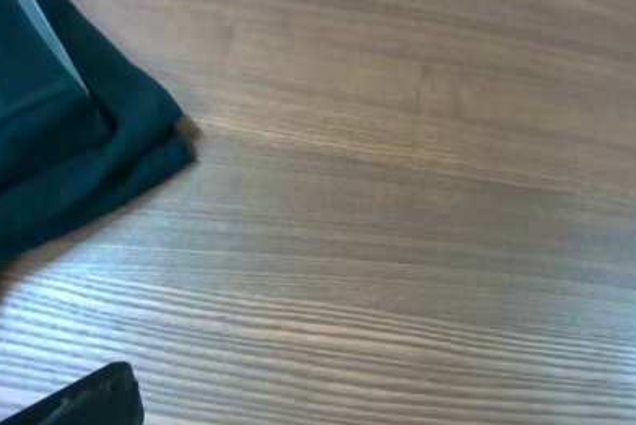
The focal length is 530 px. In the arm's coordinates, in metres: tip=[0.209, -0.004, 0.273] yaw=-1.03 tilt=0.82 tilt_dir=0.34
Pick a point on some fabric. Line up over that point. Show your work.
Fabric: pixel (28, 135)
Going straight down, the gripper lands at: (305, 389)
Gap right in the picture: about -0.177 m
Gap up in the picture: about 0.140 m
Picture right, in the arm's axes = (cos(yaw), sin(yaw)) = (cos(-1.03), sin(-1.03)) = (0.515, -0.857)
Picture up, in the arm's axes = (-sin(yaw), cos(yaw)) = (0.857, 0.515)
Move = gap right * picture right + gap up * picture up = -0.177 * (0.515, -0.857) + 0.140 * (0.857, 0.515) = (0.029, 0.224) m
Target = tip + move = (0.209, -0.004) + (0.029, 0.224) = (0.238, 0.220) m
Distance to move = sqrt(0.029^2 + 0.224^2) = 0.226 m
Already lined up (within 0.02 m)? 0.226 >= 0.02, so no
